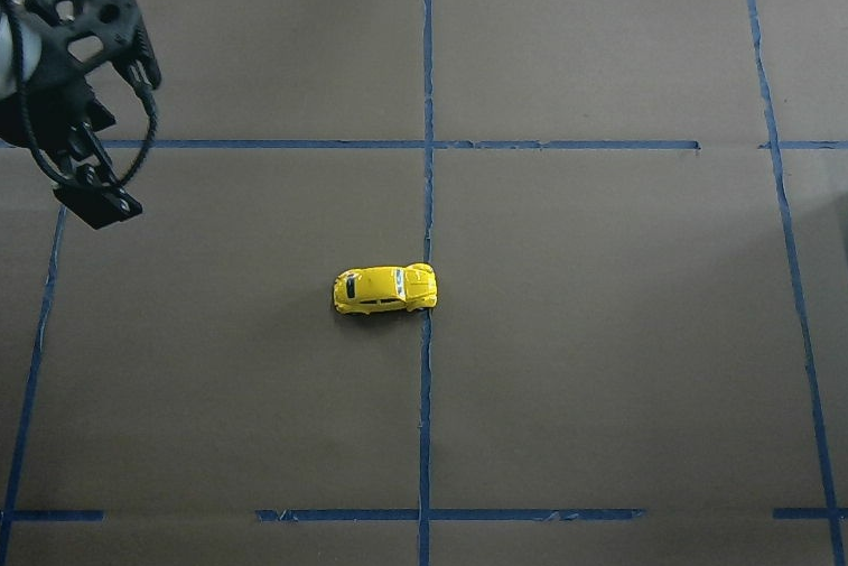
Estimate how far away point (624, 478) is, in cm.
76.9
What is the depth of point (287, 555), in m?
0.740
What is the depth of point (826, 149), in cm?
89.7
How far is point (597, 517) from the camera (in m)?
0.757
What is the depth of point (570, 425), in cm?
78.9
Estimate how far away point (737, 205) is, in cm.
87.5
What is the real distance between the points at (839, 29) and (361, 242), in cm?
63.8
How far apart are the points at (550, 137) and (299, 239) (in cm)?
30.7
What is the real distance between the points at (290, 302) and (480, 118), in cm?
30.1
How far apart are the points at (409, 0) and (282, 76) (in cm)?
18.6
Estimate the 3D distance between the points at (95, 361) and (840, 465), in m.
0.757
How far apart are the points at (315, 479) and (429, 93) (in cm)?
44.9
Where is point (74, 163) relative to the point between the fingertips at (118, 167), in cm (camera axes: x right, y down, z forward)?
1.4, 0.7, -10.9
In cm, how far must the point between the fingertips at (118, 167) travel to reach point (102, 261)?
21.1
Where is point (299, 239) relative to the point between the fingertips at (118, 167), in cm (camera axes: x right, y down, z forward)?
12.2, 6.2, 18.3
